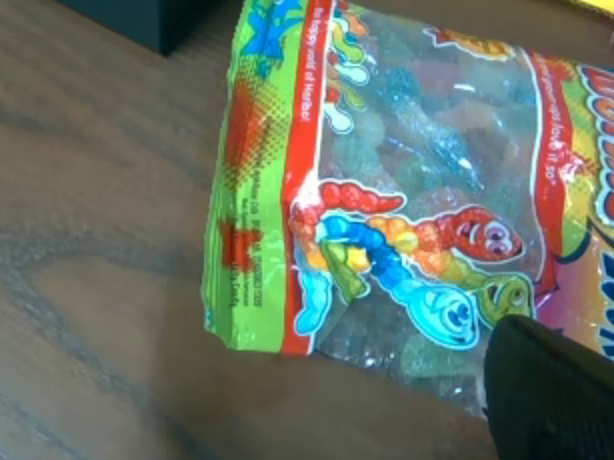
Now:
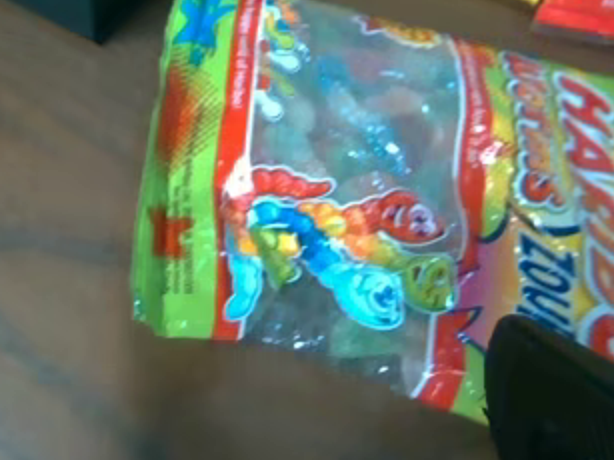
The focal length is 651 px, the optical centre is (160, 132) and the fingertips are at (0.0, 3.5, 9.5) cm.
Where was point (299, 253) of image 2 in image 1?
[368, 268]
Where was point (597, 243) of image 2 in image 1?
out of view
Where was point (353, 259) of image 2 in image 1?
[424, 275]
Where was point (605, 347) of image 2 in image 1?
out of view
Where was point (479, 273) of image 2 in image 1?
[558, 294]
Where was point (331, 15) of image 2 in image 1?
[399, 27]
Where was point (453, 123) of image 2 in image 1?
[529, 139]
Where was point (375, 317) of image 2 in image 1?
[449, 336]
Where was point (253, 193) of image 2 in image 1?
[321, 206]
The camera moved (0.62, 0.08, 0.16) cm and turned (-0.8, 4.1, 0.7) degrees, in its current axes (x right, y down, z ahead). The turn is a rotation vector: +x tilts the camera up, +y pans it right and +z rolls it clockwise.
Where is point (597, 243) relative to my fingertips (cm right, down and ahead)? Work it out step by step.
In image 1: out of view, so can't triangulate
Estimated depth ~ 18.4 cm
Right of the camera ~ 12.5 cm
Down from the camera ~ 3.2 cm
Offset = (right, down, depth) - fingertips = (12.5, 3.2, 18.4) - (0.0, 3.5, 9.5) = (12.5, -0.3, 8.9) cm
Between the fingers? no
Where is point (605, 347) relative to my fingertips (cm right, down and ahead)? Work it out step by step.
In image 1: out of view, so can't triangulate
Estimated depth ~ 16.7 cm
Right of the camera ~ 11.6 cm
Down from the camera ~ 5.6 cm
Offset = (right, down, depth) - fingertips = (11.6, 5.6, 16.7) - (0.0, 3.5, 9.5) = (11.6, 2.1, 7.2) cm
Between the fingers? no
